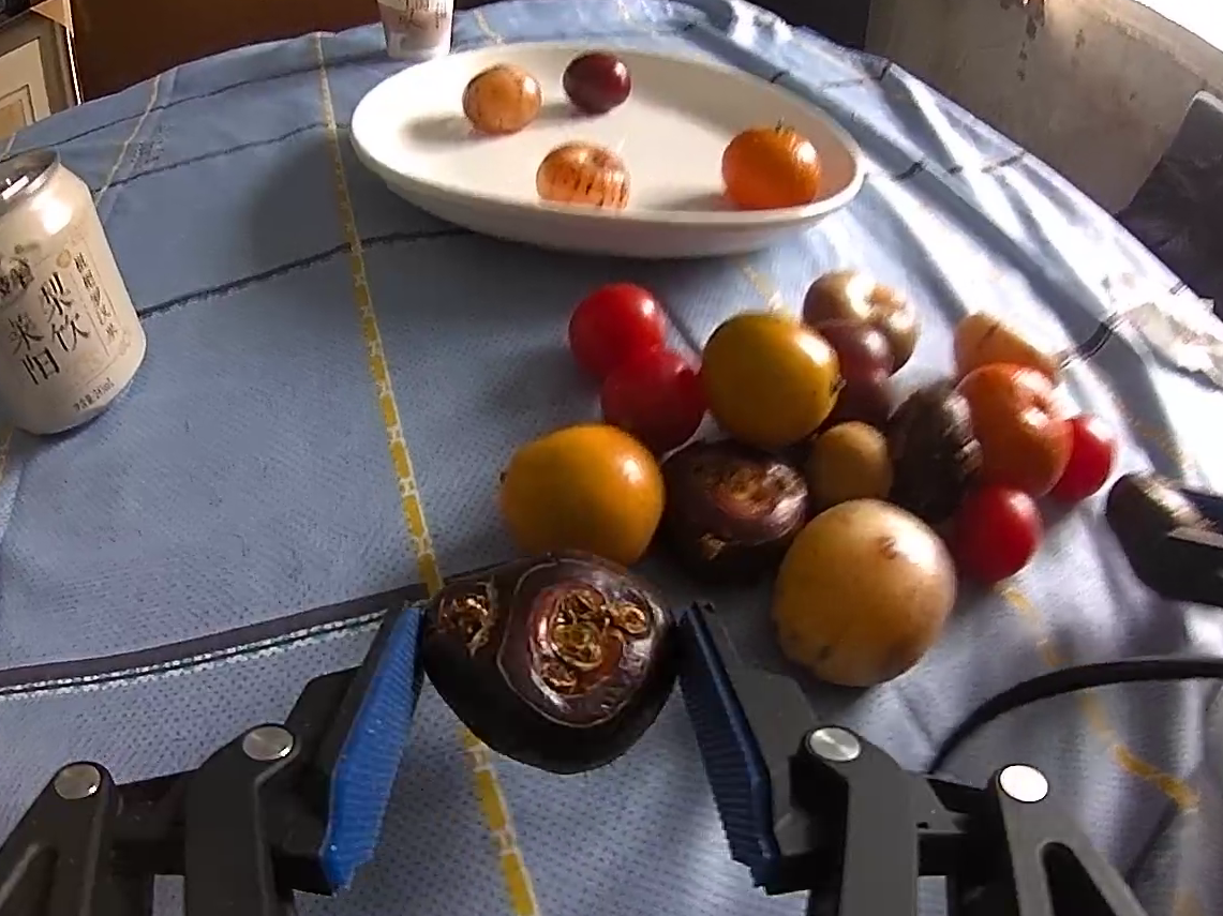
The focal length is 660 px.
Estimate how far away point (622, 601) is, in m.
0.12
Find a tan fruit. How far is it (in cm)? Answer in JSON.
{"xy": [865, 589], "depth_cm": 13.1}
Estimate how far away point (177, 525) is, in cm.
17.5
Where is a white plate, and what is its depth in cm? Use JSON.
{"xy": [412, 134], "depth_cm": 31.7}
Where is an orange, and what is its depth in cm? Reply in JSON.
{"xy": [585, 487], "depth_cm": 14.9}
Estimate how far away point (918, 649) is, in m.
0.13
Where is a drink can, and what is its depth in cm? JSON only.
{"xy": [31, 284], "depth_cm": 15.3}
